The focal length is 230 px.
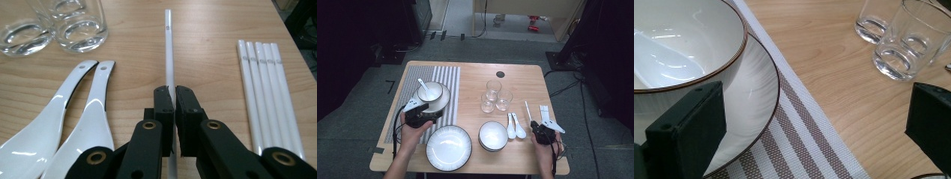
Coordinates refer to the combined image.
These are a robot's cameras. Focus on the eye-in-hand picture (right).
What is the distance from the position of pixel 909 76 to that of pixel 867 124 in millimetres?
110

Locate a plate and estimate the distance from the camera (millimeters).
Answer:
[753, 92], 210 millimeters

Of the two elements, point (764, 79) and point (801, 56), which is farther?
point (801, 56)

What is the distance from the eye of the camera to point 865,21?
0.336m

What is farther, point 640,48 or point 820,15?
point 820,15

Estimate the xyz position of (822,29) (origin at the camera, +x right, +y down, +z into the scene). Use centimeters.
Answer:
(4.4, -8.9, 33.1)

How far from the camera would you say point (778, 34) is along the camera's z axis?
0.973 feet

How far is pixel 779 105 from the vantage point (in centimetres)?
22.3

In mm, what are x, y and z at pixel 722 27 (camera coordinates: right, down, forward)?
(-59, -52, 187)

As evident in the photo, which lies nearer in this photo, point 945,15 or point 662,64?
point 662,64

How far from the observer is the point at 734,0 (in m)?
0.323

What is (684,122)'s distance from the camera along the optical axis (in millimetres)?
67

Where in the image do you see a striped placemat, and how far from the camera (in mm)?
(805,148), 200 mm

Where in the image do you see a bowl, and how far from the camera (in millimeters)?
[675, 29], 192 millimeters

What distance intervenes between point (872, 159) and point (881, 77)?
12.3cm

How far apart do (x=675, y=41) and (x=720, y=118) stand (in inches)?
5.33

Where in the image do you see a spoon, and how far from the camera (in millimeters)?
(638, 50), 163 millimeters

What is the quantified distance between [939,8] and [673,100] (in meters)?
0.315

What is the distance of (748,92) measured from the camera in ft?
0.694

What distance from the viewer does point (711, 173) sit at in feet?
0.440

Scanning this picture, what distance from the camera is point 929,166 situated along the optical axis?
0.725 ft
